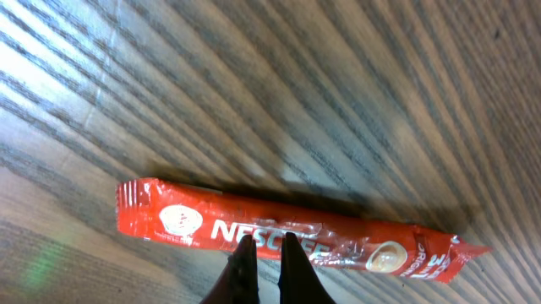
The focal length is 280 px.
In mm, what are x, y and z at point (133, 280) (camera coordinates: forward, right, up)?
(130, -66, -61)

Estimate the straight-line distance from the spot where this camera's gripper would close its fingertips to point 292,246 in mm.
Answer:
13

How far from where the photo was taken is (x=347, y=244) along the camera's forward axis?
107 millimetres

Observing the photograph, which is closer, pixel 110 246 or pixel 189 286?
pixel 110 246

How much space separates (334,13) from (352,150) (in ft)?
0.15

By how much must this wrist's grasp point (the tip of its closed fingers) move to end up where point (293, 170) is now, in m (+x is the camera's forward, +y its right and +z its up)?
(0.006, 0.009, 0.027)

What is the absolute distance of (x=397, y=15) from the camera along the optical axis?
0.08 m

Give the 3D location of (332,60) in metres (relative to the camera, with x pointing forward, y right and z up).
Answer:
(0.081, 0.018, 0.027)

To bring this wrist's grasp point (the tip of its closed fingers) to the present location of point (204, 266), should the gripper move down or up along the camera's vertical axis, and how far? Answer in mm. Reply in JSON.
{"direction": "down", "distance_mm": 20}

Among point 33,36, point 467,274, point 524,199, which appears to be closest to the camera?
point 33,36

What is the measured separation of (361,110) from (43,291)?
0.534ft

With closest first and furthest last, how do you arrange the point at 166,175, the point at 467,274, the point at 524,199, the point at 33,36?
the point at 33,36
the point at 166,175
the point at 524,199
the point at 467,274

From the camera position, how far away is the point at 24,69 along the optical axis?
0.245 ft

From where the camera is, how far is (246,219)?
0.10 metres

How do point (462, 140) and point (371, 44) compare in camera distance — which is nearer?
point (371, 44)

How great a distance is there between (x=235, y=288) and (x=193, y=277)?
0.264ft

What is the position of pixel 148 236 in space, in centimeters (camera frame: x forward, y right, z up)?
(10.1, -4.6, -3.1)

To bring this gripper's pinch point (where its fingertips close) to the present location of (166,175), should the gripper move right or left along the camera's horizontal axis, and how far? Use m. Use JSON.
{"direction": "left", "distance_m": 0.036}

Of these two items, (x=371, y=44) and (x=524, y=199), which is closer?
(x=371, y=44)

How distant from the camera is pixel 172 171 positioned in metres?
0.10

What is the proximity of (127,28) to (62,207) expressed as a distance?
2.89 inches

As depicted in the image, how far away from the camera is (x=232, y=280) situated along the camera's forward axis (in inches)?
2.60

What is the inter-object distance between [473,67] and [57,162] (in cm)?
14.0

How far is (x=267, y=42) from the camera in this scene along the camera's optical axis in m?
0.08

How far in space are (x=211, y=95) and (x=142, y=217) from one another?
0.168 feet

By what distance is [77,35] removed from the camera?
7.1 centimetres

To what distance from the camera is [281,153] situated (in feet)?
0.32
